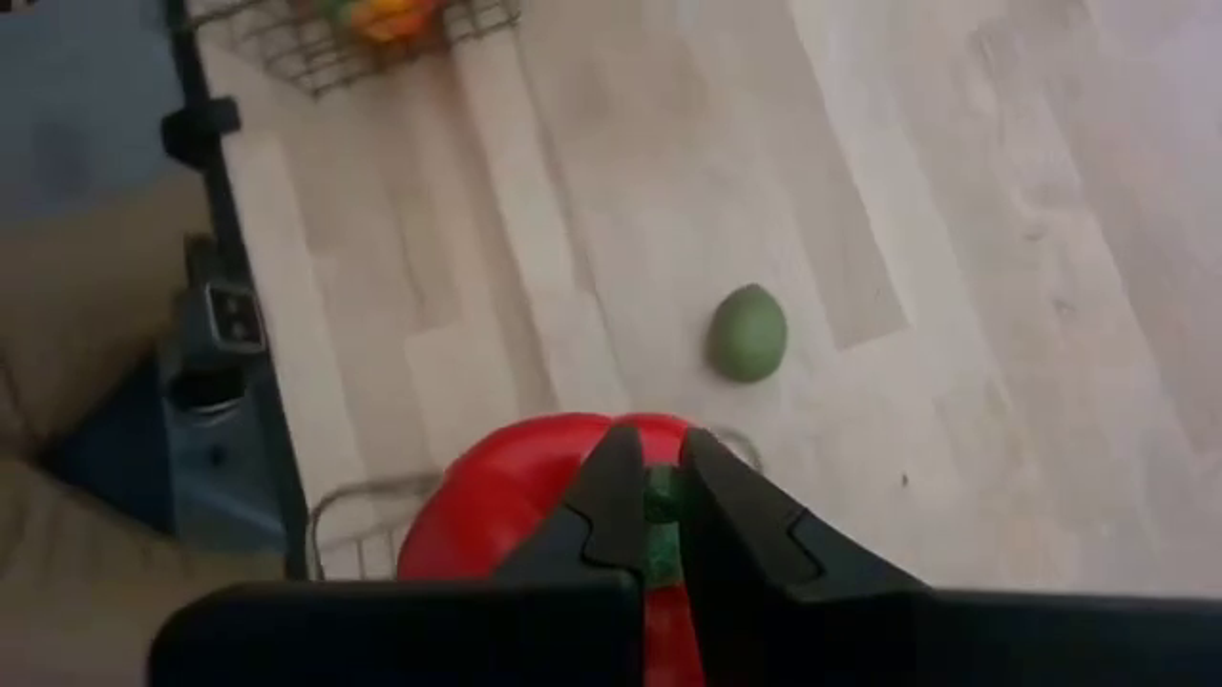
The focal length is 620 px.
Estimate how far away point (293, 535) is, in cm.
41.9
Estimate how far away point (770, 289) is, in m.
0.41
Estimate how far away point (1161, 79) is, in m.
0.41
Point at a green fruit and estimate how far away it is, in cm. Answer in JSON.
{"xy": [749, 333], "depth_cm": 36.8}
